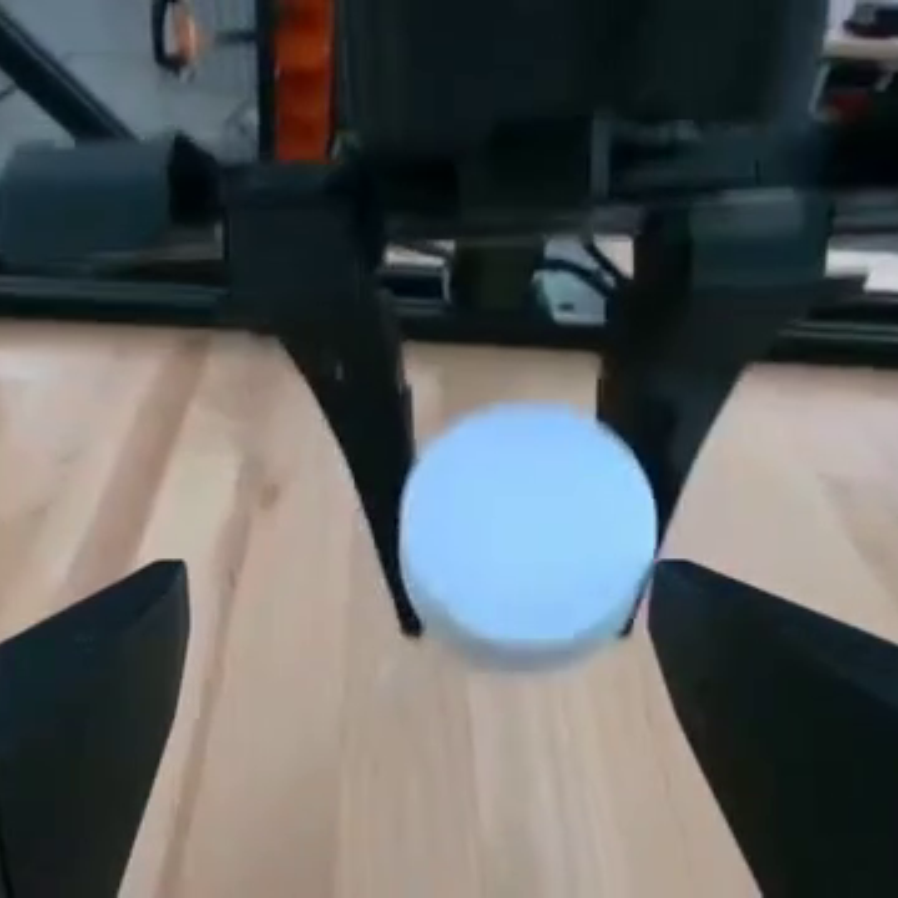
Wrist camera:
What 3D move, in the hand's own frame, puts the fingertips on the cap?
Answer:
Right 0.6 inches, then up 0.2 inches, then forward 0.2 inches
